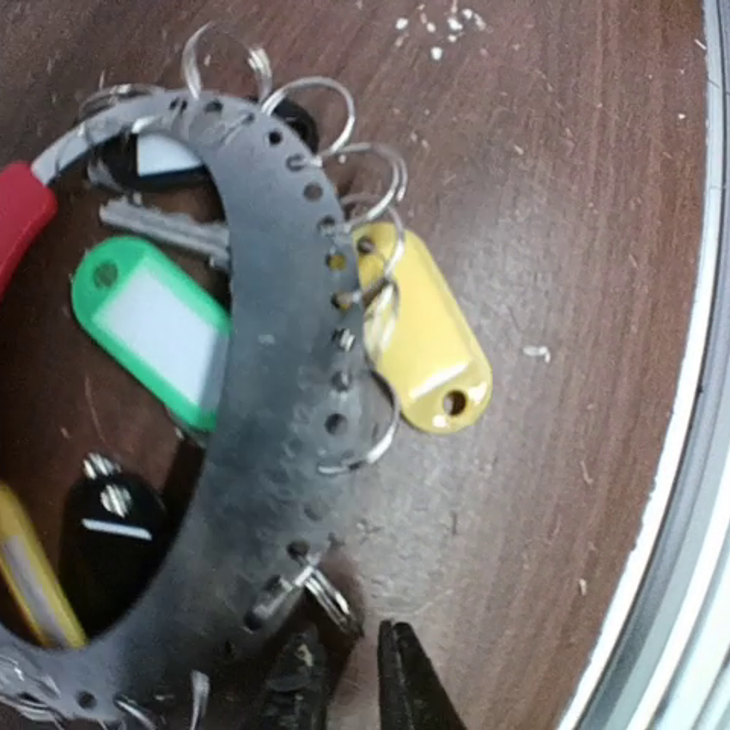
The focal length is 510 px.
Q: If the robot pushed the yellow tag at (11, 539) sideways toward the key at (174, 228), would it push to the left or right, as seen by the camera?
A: right
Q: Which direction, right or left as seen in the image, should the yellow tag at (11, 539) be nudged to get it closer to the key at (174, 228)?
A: right
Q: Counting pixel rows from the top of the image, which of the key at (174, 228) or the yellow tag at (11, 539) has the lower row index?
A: the key
